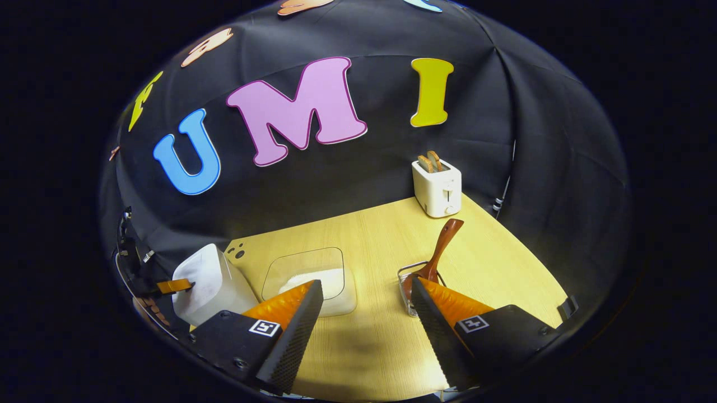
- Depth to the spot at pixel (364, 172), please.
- 61.3 cm
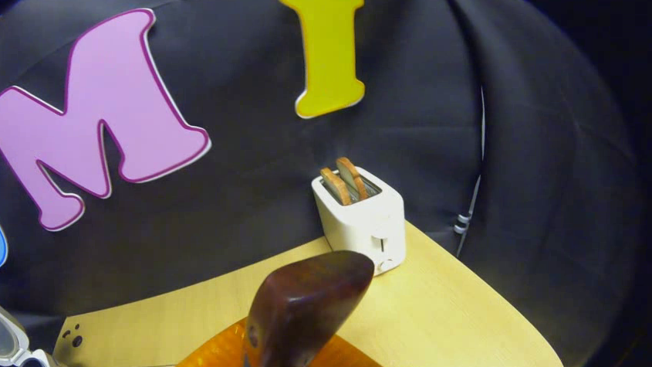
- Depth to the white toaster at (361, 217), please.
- 38.8 cm
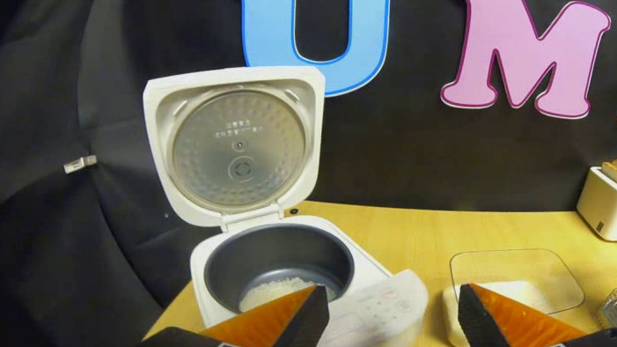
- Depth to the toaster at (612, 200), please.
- 35.7 cm
